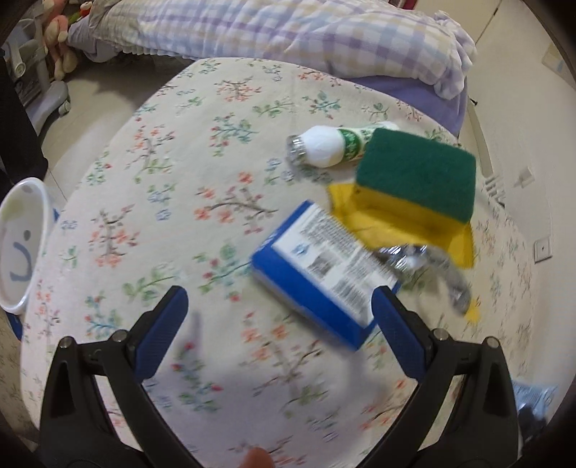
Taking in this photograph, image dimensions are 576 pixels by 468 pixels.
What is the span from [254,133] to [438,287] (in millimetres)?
225

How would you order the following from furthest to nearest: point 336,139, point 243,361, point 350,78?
point 350,78 → point 336,139 → point 243,361

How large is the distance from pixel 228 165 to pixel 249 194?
0.108 feet

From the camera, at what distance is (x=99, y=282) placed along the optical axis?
12.5 cm

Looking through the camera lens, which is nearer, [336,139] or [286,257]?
[286,257]

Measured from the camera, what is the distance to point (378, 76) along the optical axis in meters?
0.247

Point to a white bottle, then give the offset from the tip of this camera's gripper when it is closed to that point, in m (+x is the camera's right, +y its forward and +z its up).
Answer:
(330, 146), offset (0.039, 0.028, 0.096)

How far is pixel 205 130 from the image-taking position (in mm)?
186

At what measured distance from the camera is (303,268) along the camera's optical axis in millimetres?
128

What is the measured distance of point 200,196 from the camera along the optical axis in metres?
0.162

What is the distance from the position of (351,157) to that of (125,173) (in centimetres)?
19.9

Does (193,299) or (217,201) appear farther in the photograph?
(217,201)

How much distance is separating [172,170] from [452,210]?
0.209m

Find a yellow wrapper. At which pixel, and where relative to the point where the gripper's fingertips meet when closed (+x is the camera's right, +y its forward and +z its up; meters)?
(363, 224), offset (0.059, 0.017, 0.037)

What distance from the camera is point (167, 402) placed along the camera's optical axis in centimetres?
10.2

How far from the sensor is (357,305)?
0.124m

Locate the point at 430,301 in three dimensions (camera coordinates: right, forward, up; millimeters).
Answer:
(135, 157, -66)

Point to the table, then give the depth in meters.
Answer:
(180, 179), 0.165 meters

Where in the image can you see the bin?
[21,248]

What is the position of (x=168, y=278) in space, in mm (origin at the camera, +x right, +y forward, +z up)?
(-77, 137, -35)

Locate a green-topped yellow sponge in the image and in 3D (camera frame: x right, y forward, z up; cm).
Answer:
(413, 187), at (8.5, 12.0, 2.5)

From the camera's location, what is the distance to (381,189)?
12.9cm

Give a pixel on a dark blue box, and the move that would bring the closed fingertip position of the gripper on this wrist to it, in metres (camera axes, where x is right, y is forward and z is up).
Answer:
(321, 278), offset (0.025, -0.003, 0.005)
